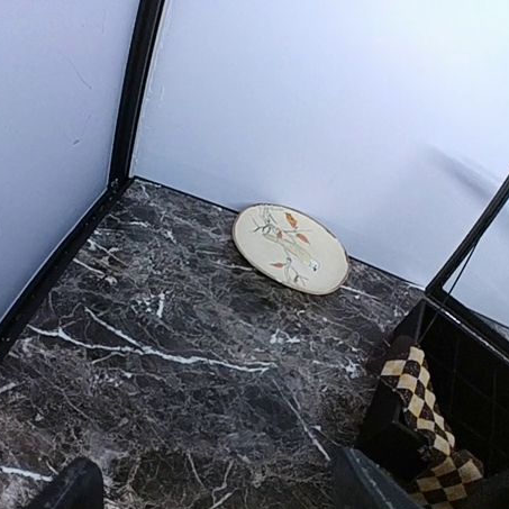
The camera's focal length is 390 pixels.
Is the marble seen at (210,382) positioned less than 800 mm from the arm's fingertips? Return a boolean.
True
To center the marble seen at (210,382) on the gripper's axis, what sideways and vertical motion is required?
Left by 2 mm / down by 195 mm
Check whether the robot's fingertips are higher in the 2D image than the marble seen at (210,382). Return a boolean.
False
